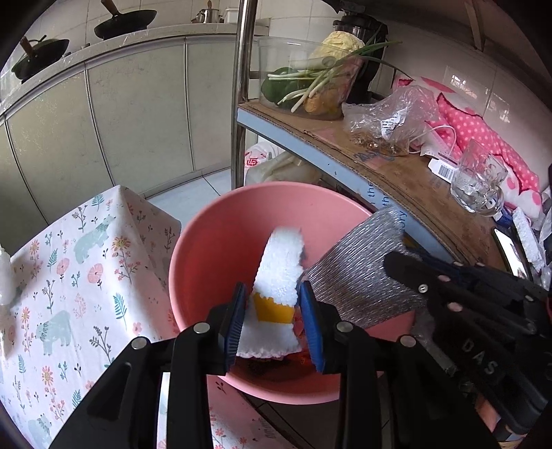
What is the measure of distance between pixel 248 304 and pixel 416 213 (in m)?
0.220

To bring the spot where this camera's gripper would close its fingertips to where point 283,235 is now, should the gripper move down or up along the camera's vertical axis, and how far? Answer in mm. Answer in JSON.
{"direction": "up", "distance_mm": 35}

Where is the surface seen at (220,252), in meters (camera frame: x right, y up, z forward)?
(-0.060, -0.019, 0.232)

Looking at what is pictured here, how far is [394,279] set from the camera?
126mm

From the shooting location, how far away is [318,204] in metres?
0.255

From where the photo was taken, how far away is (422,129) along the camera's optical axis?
9.58 inches

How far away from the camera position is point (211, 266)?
0.218 meters

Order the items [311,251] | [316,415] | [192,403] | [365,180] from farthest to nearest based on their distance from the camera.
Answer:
[316,415] > [311,251] > [365,180] > [192,403]

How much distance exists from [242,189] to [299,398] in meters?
0.201

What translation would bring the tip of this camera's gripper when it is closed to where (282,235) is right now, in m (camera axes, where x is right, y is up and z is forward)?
(0.006, 0.034, 0.011)

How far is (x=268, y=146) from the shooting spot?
0.857m

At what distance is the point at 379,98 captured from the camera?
471 mm

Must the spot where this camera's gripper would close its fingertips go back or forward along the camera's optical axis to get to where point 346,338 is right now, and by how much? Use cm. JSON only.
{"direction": "back", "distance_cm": 5.9}

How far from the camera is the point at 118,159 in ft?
2.165

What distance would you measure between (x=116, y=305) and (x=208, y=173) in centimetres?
101.2

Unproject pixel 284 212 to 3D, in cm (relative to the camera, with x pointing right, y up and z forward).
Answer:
(1.2, 2.7, 26.3)

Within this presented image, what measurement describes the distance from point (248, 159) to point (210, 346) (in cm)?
81.8

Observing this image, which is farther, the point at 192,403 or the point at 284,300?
the point at 284,300

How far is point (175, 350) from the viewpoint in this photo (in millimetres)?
63

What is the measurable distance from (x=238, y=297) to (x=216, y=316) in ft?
0.059

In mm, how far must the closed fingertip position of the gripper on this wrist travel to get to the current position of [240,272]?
158

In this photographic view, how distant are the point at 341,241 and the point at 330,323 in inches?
4.28

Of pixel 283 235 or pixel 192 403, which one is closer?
pixel 192 403

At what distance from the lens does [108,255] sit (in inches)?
6.30

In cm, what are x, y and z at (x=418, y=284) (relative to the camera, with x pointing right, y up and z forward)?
(8.5, -2.9, 10.2)

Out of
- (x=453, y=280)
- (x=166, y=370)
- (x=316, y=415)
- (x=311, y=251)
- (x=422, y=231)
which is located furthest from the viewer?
(x=316, y=415)

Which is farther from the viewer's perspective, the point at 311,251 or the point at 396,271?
the point at 311,251
